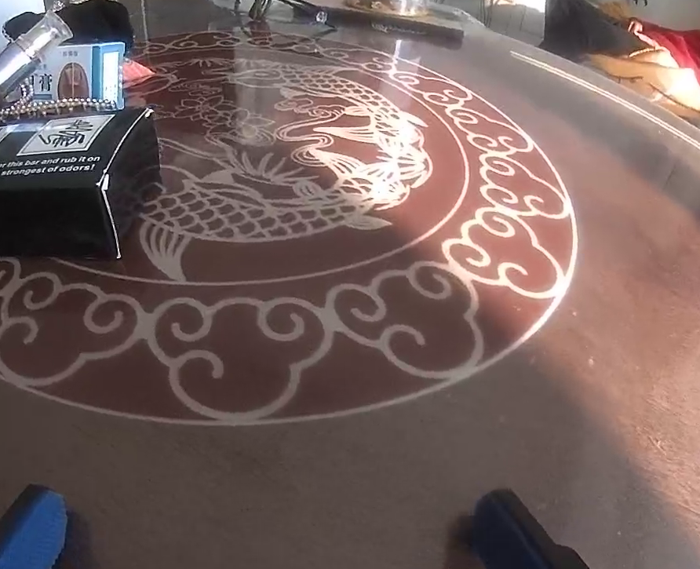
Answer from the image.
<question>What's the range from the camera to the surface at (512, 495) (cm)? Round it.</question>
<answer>Around 10 centimeters.</answer>
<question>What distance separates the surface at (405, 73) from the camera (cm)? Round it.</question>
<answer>Around 31 centimeters.</answer>
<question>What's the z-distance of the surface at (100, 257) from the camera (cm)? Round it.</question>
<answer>Around 15 centimeters.</answer>
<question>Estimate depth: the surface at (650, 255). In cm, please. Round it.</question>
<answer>Around 21 centimeters.</answer>
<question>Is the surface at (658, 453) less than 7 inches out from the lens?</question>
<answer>Yep.</answer>
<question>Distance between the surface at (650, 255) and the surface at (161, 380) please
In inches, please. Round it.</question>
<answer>Around 9 inches.</answer>
